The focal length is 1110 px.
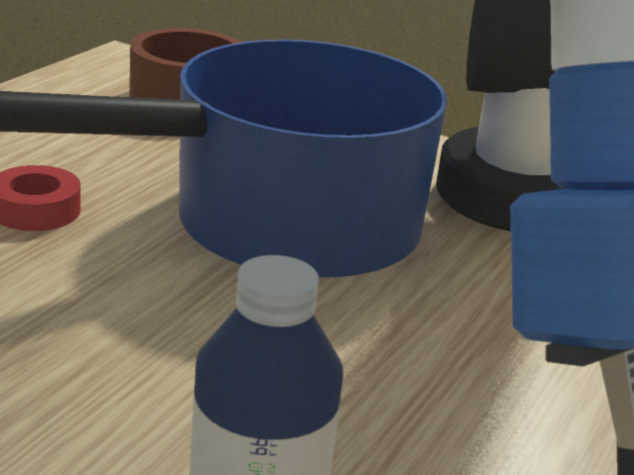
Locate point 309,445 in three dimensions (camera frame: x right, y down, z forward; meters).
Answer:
(-0.003, 0.079, 0.420)

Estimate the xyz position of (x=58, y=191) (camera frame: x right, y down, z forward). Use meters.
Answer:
(-0.164, -0.029, 0.705)

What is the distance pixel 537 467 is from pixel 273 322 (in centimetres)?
20.0

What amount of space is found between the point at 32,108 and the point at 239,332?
9.43 inches

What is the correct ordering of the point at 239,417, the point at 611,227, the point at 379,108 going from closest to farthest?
the point at 611,227 → the point at 239,417 → the point at 379,108

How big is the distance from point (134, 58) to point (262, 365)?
51.1 centimetres

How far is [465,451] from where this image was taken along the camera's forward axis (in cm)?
54.4

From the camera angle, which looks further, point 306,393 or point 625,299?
point 306,393

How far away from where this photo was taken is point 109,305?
0.629m

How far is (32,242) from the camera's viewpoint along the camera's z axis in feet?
2.238

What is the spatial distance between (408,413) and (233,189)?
0.181 m

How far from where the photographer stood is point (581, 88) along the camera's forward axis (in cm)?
37.3

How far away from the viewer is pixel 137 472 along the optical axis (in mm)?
507

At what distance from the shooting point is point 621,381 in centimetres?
37.9

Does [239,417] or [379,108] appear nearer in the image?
[239,417]

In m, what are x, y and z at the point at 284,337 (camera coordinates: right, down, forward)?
(-0.012, 0.037, 0.407)

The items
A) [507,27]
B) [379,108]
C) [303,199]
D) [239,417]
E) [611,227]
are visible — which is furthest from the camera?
[379,108]

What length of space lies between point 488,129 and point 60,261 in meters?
0.304

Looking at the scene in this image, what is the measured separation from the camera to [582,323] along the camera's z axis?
34.8cm

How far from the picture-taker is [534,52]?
0.709 meters

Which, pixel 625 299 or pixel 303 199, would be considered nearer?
pixel 625 299

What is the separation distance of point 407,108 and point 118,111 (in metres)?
0.225

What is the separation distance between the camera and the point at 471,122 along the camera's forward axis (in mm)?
2898
